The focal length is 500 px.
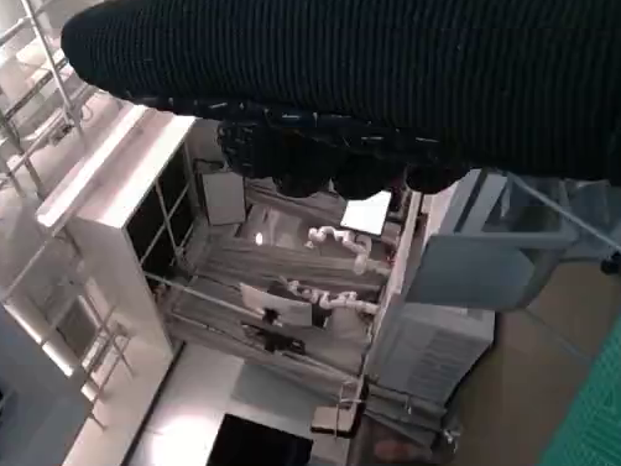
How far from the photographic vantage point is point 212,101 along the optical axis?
0.08m

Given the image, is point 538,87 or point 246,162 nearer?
point 538,87

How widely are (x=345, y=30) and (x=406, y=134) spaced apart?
0.02 meters

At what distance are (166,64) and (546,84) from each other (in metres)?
0.06

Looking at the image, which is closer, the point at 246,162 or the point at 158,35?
the point at 158,35

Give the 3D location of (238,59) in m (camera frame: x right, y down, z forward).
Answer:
(-0.011, -0.026, 0.074)

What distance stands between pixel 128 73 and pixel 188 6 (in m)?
0.02

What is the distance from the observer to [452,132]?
66mm

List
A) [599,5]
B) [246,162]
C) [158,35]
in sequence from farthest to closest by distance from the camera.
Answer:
[246,162] > [158,35] > [599,5]

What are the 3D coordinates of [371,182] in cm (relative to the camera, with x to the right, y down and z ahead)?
(1.6, -1.3, 13.3)

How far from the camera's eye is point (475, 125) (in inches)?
2.52

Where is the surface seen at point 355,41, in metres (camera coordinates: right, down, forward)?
(0.006, -0.025, 0.067)

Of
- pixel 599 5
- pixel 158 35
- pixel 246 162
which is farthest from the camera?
pixel 246 162

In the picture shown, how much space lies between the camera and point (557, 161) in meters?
0.06

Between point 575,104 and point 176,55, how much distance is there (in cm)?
5.7

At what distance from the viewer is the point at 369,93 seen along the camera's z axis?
0.07m

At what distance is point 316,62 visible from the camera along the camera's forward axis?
2.73 inches

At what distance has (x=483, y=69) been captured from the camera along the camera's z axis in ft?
0.20

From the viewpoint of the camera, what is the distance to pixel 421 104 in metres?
0.07

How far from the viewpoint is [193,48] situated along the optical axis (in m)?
0.08
